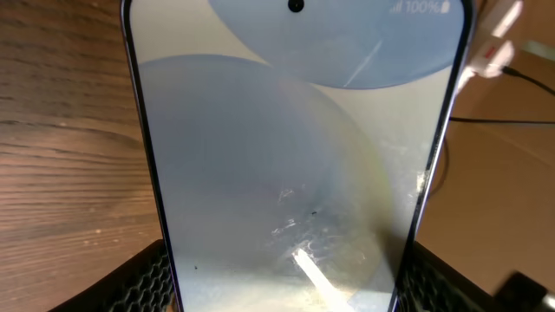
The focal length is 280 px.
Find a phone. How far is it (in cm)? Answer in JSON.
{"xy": [293, 89], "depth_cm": 6.7}
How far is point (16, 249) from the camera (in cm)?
16.1
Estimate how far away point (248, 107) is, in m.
0.070
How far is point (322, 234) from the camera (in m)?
0.085
